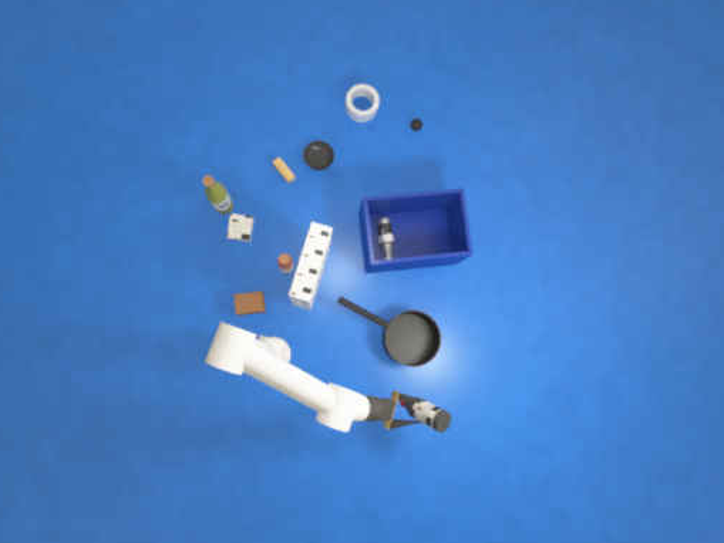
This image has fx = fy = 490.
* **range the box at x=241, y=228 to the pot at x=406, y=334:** 0.62 meters
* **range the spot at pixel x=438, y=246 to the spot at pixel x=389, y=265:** 0.24 meters
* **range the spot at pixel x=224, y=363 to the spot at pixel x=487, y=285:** 0.95 meters
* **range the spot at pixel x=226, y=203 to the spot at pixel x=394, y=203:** 0.51 meters
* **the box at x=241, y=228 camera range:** 1.54 meters
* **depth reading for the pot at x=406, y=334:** 1.56 meters
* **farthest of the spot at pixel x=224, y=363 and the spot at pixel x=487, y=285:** The spot at pixel x=487, y=285
